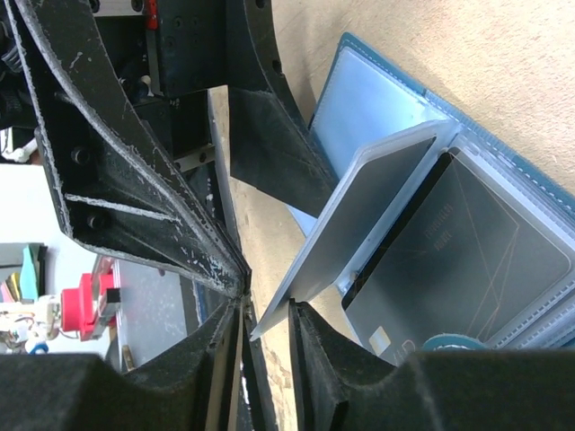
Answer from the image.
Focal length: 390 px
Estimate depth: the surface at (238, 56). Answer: About 18.9 cm from the camera.
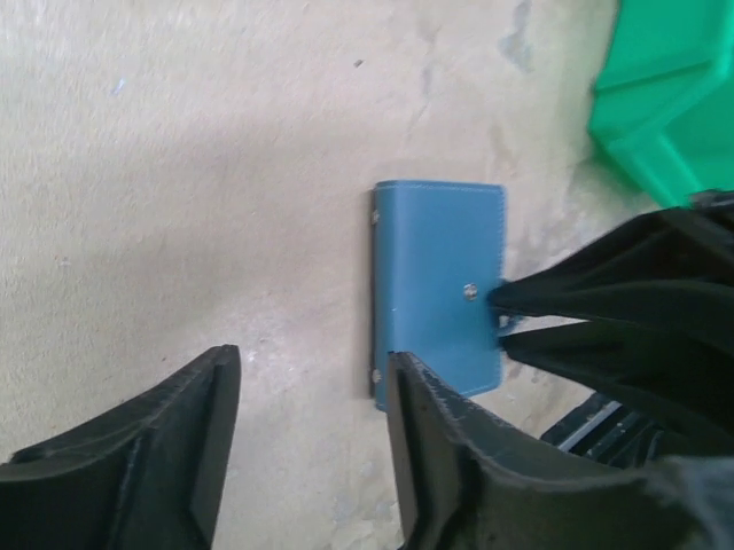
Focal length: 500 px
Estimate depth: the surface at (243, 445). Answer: About 20.0 cm from the camera.
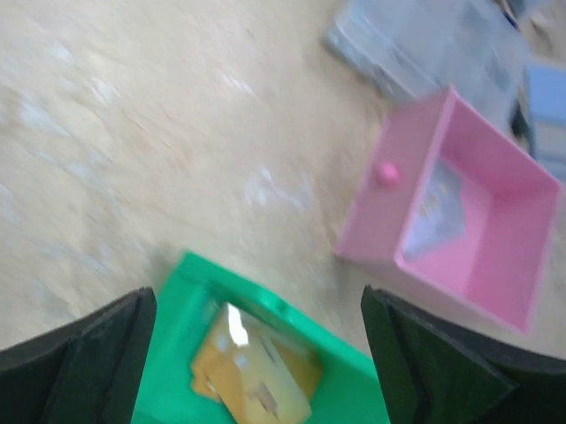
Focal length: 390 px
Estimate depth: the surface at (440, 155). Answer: About 39.5 cm from the camera.
